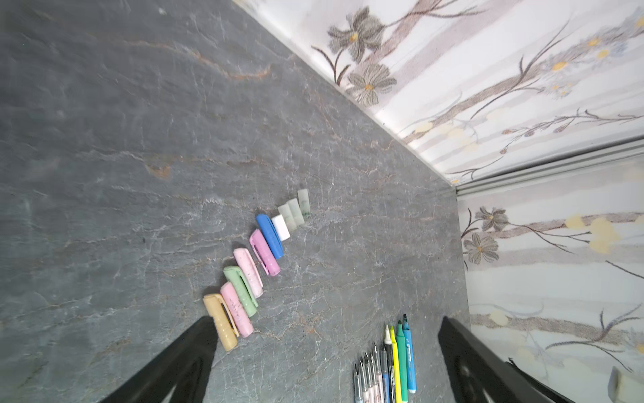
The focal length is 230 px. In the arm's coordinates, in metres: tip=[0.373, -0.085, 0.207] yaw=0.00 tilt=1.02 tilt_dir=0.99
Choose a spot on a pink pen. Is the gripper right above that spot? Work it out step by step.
Pink pen: at (242, 255)
Where the gripper would land: (198, 301)
Error right in the image ≈ 0.036 m
Error up in the image ≈ 0.045 m
Image right, in the arm's axes = (cos(yaw), sin(yaw)) = (cos(0.00), sin(0.00)) = (1.000, 0.000)
Image up, in the arm's axes = (-sin(yaw), cos(yaw)) = (0.000, 1.000)
Move = error right × image right + error up × image up = 0.036 × (1.000, 0.000) + 0.045 × (0.000, 1.000) = (0.036, 0.045) m
Target = tip + move = (0.373, -0.085) + (0.036, 0.045) = (0.409, -0.040) m
Length of the move = √(0.036² + 0.045²) = 0.058 m
Lined up (within 0.02 m)? 0.058 ≥ 0.02, so no
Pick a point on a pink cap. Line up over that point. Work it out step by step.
Pink cap: at (226, 291)
Where the gripper would land: (198, 301)
Error right in the image ≈ 0.023 m
Error up in the image ≈ 0.009 m
Image right, in the arm's axes = (cos(yaw), sin(yaw)) = (cos(0.00), sin(0.00)) = (1.000, 0.000)
Image up, in the arm's axes = (-sin(yaw), cos(yaw)) = (0.000, 1.000)
Move = error right × image right + error up × image up = 0.023 × (1.000, 0.000) + 0.009 × (0.000, 1.000) = (0.023, 0.009) m
Target = tip + move = (0.373, -0.085) + (0.023, 0.009) = (0.396, -0.076) m
Length of the move = √(0.023² + 0.009²) = 0.025 m
Lined up already (within 0.02 m)? 0.025 ≥ 0.02, so no
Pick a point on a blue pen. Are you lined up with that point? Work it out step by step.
Blue pen: at (406, 325)
Where the gripper would land: (198, 301)
Error right in the image ≈ 0.372 m
Error up in the image ≈ -0.059 m
Image right, in the arm's axes = (cos(yaw), sin(yaw)) = (cos(0.00), sin(0.00)) = (1.000, 0.000)
Image up, in the arm's axes = (-sin(yaw), cos(yaw)) = (0.000, 1.000)
Move = error right × image right + error up × image up = 0.372 × (1.000, 0.000) + (-0.059) × (0.000, 1.000) = (0.372, -0.059) m
Target = tip + move = (0.373, -0.085) + (0.372, -0.059) = (0.745, -0.144) m
Length of the move = √(0.372² + (-0.059)²) = 0.377 m
Lined up (within 0.02 m)? 0.377 ≥ 0.02, so no
